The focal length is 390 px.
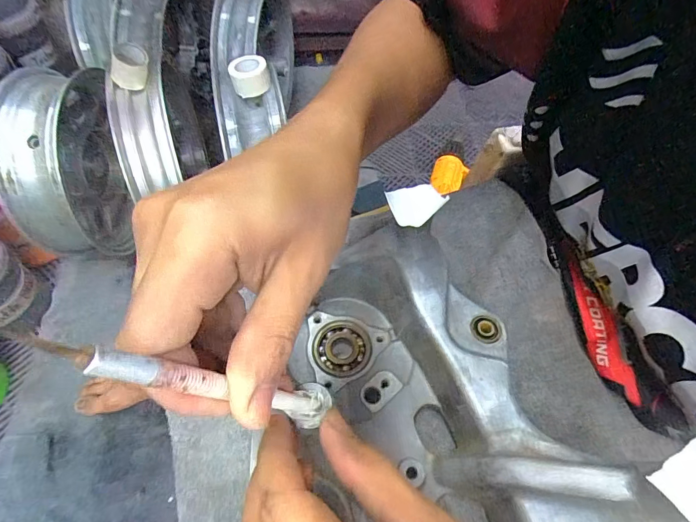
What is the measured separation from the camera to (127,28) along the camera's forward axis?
0.777 meters

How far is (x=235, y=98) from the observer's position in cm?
64.2

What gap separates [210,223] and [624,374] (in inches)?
12.38

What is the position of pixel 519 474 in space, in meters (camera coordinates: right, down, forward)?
(0.094, 0.116, 0.214)

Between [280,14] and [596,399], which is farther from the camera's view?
[280,14]

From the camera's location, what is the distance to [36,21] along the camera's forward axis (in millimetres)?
808

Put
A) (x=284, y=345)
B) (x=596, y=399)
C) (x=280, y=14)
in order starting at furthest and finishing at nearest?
(x=280, y=14), (x=596, y=399), (x=284, y=345)

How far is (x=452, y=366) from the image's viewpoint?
264 millimetres

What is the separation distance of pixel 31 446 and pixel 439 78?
836mm

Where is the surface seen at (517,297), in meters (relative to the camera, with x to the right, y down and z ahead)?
(0.152, 0.033, 0.353)

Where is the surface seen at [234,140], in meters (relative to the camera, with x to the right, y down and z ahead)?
(-0.182, -0.193, 0.628)

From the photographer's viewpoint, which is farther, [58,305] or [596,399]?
[58,305]

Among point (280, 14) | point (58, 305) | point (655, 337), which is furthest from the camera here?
point (280, 14)

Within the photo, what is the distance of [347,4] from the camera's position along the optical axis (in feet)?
3.630

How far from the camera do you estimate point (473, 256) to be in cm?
36.1

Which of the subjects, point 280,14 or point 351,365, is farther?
point 280,14

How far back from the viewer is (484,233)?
0.369 metres

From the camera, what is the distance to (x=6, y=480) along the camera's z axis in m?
0.644

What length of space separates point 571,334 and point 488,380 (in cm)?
12.7

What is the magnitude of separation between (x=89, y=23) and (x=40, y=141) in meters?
0.388

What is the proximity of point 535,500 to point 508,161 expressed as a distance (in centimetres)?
35.3

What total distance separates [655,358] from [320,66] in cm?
123.8

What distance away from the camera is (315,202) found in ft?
0.482
